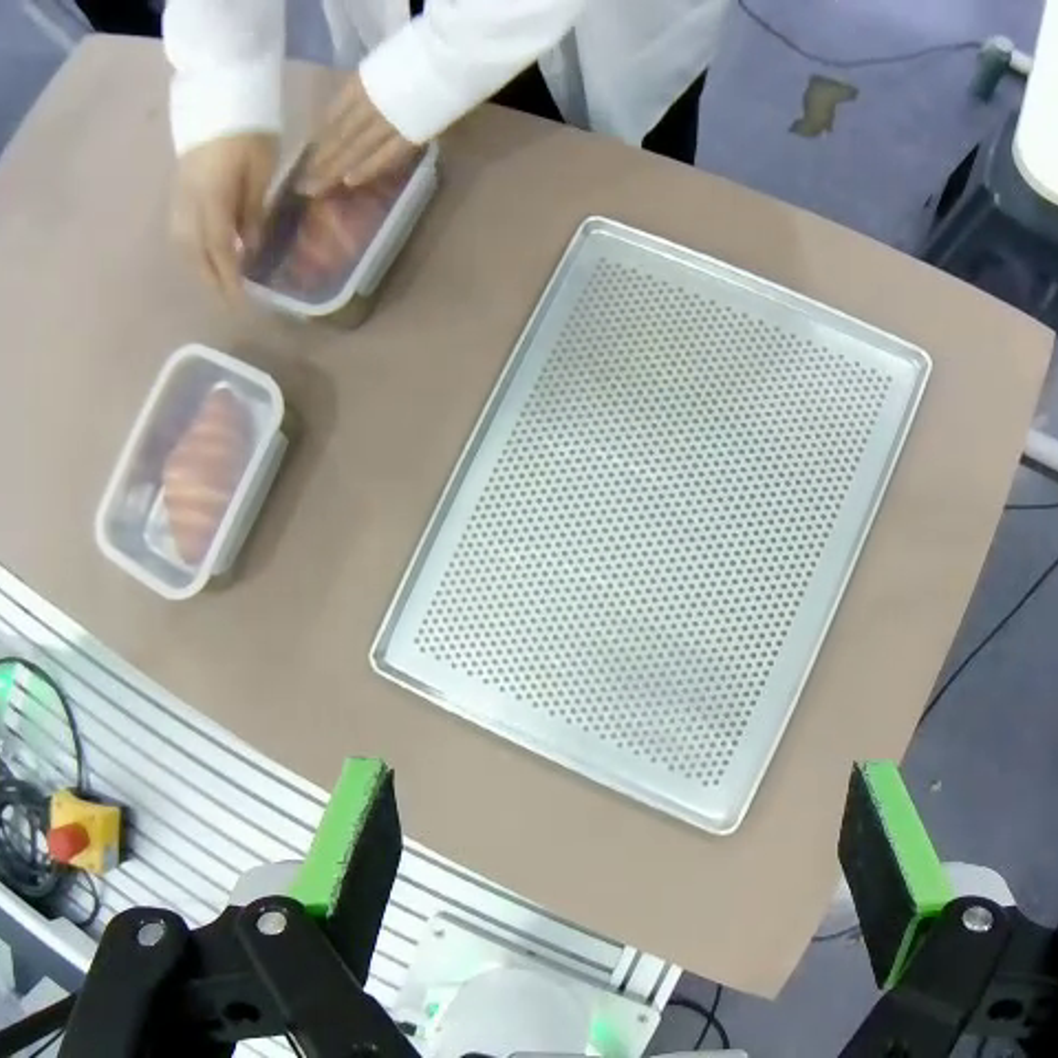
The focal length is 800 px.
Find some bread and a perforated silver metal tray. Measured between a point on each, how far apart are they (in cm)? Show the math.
Bread: pixel (206, 468), depth ≈ 59.8 cm
Perforated silver metal tray: pixel (620, 589), depth ≈ 59.8 cm
Offset in the image plane ≈ 35.5 cm
Depth offset = 59.8 - 59.8 = 0.0 cm
Total distance = sqrt(offset in the image plane^2 + depth offset^2) = sqrt(35.5^2 + 0.0^2) = 35.5 cm
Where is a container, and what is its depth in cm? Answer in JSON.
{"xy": [199, 375], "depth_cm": 60.2}
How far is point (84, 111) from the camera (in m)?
0.70
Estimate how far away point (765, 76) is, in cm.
164.4
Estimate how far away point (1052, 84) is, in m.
0.64
